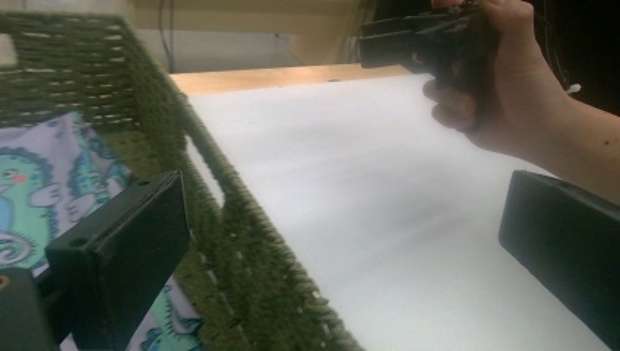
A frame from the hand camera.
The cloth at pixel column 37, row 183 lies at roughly 248 millimeters from the camera.
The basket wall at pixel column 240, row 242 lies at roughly 181 millimeters from the camera.
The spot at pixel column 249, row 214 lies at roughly 162 millimeters from the camera.
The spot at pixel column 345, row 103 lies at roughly 526 millimeters from the camera.
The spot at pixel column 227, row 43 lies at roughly 2237 millimeters from the camera.
